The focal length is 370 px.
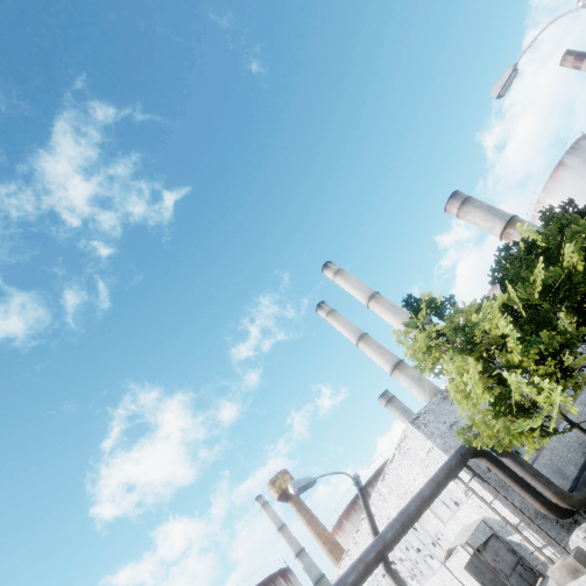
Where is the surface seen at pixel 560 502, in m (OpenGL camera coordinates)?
(10.37, -8.08, -13.06)

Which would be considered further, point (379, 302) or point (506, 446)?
point (379, 302)

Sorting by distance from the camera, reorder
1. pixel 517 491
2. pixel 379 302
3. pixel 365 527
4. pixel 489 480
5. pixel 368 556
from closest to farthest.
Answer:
1. pixel 368 556
2. pixel 517 491
3. pixel 489 480
4. pixel 365 527
5. pixel 379 302

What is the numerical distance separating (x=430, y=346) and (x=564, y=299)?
5676mm

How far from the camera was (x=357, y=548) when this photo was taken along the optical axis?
2705 centimetres

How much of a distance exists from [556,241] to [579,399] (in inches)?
396

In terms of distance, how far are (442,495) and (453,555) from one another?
25499mm

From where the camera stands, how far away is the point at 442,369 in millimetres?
14260

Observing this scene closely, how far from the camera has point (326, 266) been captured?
1960 inches

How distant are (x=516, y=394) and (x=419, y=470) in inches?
368

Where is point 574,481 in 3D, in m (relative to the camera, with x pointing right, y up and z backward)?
(12.23, -8.15, -14.64)

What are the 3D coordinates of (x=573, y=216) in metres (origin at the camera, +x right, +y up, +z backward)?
(13.70, 3.69, -17.14)

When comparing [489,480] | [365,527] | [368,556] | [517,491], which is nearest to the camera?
[368,556]

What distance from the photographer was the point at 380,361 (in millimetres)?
46776

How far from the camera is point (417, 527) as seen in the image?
123 feet

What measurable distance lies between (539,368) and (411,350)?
4.42 metres

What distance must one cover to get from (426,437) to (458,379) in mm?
6290

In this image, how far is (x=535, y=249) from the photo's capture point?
61.3 feet

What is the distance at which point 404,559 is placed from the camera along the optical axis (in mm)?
61397

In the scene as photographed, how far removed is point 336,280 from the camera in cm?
4872

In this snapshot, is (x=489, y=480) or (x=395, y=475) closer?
(x=489, y=480)

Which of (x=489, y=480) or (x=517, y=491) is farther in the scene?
(x=489, y=480)

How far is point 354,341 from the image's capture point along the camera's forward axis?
49.7 m
